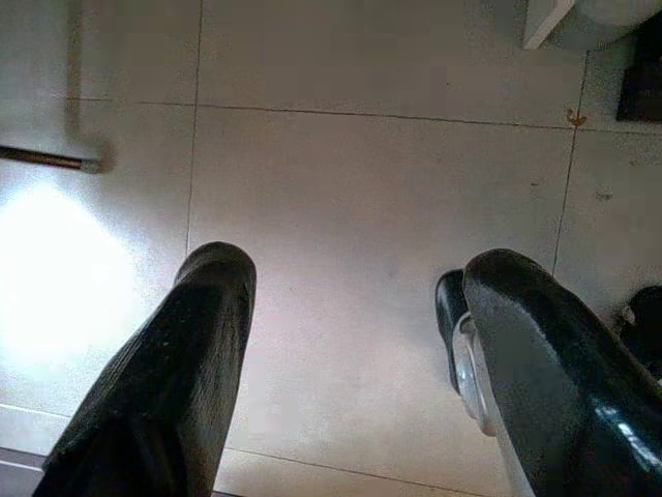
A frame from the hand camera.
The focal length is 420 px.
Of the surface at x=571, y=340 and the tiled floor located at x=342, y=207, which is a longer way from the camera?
My answer is the tiled floor located at x=342, y=207.
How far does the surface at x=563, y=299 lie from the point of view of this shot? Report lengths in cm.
Estimated at 7.4 cm.
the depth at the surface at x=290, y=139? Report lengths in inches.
I'd estimate 26.5 in.
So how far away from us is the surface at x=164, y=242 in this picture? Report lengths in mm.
Its depth is about 720 mm.
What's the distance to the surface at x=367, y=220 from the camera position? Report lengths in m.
Depth: 0.658 m.
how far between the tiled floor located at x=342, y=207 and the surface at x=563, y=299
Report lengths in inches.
About 23.5 in.
